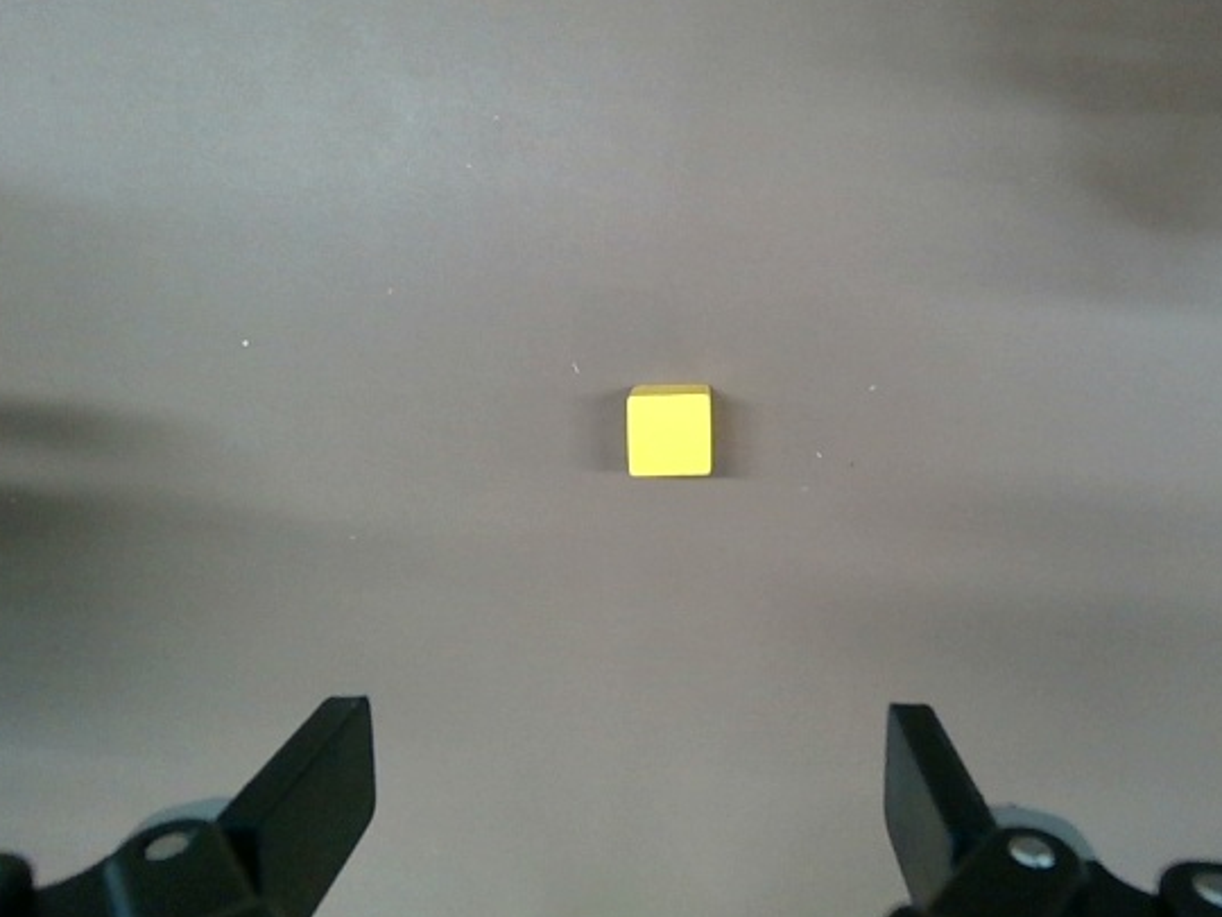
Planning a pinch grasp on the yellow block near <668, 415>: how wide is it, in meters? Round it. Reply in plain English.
The yellow block near <668, 415> is roughly 0.05m across.
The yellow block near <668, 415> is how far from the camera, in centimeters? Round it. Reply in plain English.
From the viewpoint of this photo, the yellow block near <668, 415> is 52cm away.
